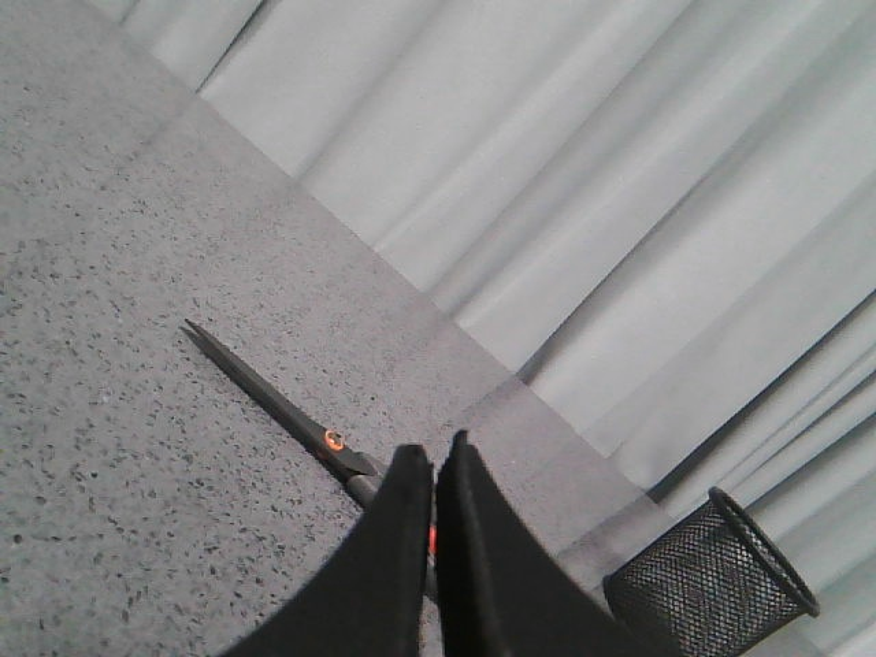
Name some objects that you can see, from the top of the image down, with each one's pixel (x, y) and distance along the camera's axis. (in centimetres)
- white curtain: [657, 215]; 64.2 cm
- black scissors: [362, 474]; 29.5 cm
- black mesh cup: [713, 585]; 39.8 cm

